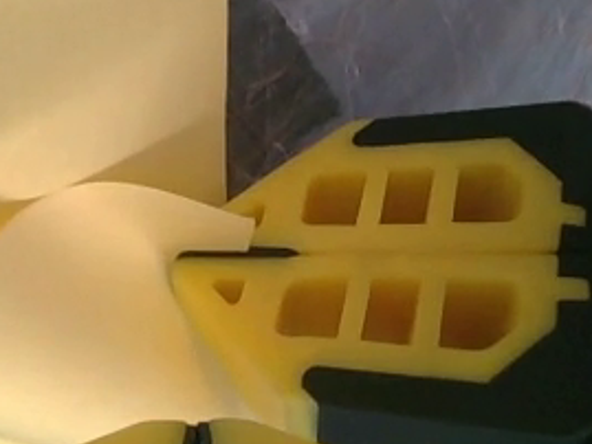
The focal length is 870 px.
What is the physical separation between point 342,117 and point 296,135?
14mm

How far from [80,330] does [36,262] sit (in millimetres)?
14

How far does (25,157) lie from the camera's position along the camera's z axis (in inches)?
4.90

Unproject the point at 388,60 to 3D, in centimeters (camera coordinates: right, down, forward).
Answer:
(1.9, -3.4, 18.3)

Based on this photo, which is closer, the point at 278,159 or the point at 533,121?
the point at 533,121

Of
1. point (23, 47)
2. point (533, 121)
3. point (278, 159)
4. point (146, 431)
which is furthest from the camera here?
point (278, 159)

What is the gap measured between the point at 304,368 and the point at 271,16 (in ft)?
0.208

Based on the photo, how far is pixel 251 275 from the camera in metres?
0.141

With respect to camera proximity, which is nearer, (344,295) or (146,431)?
(146,431)

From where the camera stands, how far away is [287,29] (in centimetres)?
15.8

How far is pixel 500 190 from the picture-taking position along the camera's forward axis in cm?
13.7

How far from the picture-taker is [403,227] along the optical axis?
13.7cm

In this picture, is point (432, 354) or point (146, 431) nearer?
point (146, 431)

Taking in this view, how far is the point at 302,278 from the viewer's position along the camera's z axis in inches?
5.40

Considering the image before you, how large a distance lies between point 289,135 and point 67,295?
0.056 meters

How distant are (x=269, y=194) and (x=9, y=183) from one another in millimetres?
45

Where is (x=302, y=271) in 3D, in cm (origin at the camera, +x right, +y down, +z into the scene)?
(0.1, 0.8, 13.8)

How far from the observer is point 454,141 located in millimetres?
141

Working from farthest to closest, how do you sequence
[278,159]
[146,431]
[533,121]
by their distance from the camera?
[278,159]
[533,121]
[146,431]

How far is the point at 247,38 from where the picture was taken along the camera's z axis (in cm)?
15.1

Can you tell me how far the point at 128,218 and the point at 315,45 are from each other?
0.171 ft

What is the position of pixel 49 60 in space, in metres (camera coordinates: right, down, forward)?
(-0.036, -0.024, 0.122)

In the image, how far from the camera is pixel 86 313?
0.136 m
